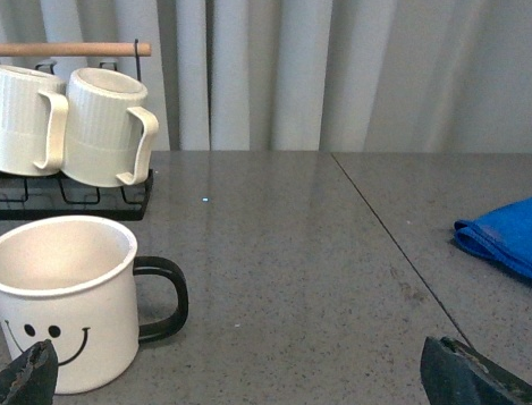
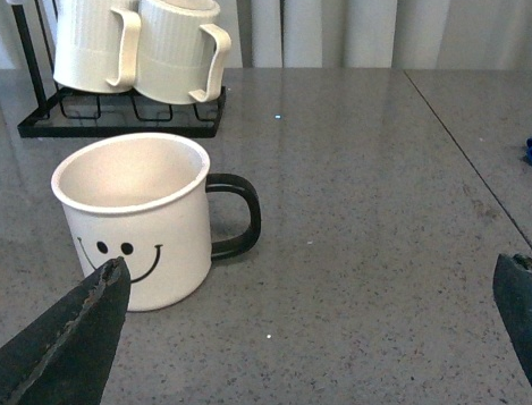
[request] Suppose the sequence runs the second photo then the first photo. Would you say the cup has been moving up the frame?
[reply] no
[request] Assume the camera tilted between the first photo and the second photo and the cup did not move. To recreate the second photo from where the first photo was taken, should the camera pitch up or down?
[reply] down
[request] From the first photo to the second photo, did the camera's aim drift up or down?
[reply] down
